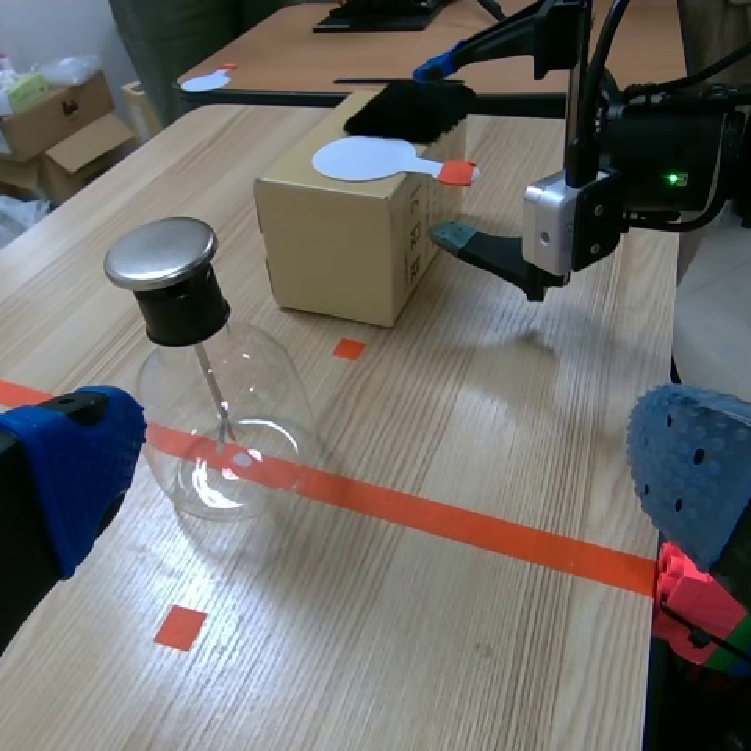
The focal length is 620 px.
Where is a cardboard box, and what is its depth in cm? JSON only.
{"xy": [352, 249], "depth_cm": 41.3}
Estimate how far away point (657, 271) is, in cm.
46.3
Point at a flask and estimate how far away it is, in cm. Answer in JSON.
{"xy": [230, 445], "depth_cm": 31.3}
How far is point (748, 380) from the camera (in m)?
1.353
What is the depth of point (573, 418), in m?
0.370
